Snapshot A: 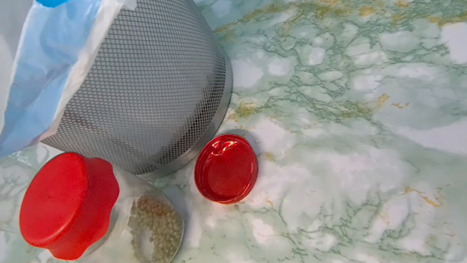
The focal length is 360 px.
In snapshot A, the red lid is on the left.
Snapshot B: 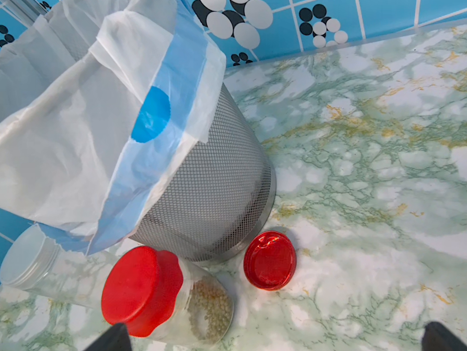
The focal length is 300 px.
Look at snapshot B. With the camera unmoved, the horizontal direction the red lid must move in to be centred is right.
